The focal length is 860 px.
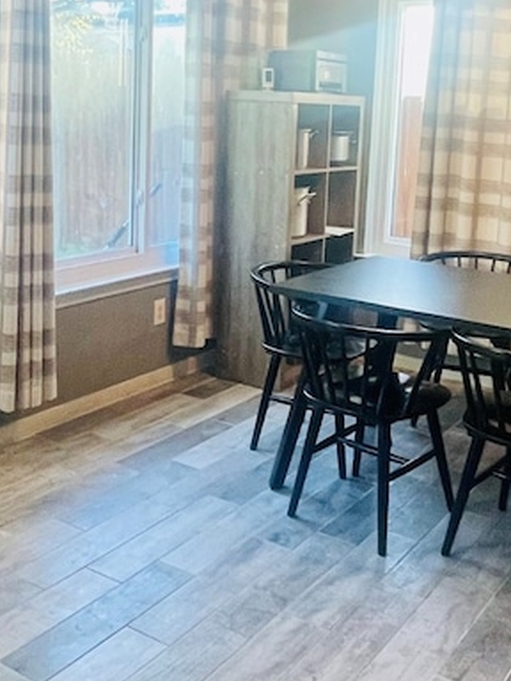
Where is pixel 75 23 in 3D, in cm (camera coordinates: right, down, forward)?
(-78, -137, 356)

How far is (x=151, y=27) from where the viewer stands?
3.90m

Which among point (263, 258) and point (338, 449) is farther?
point (263, 258)

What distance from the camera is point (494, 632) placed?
8.26 ft

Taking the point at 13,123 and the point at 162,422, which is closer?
the point at 13,123

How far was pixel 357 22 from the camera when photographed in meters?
4.57

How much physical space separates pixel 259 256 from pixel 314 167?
0.56 meters

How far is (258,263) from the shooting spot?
424 centimetres

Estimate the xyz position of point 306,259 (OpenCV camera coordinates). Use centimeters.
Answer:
(27, -44, 455)

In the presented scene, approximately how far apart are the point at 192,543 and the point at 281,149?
1.96 meters

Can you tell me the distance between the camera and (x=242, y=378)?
14.6ft

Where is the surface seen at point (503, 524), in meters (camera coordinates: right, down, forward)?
(0.88, 0.63, 3.13)

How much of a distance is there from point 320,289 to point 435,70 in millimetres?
1757

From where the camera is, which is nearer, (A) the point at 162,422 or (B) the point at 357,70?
(A) the point at 162,422

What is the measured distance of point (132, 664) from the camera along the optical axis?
2.35 metres

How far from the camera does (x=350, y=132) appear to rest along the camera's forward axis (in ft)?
15.0

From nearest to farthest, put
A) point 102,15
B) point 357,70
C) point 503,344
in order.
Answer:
1. point 503,344
2. point 102,15
3. point 357,70

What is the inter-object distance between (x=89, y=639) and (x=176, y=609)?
262 millimetres

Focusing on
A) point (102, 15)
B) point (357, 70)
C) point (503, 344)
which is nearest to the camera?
point (503, 344)

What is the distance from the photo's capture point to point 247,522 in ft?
10.1

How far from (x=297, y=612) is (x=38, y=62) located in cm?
211

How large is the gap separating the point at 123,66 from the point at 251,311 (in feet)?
4.41

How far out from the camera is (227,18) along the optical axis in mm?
4043
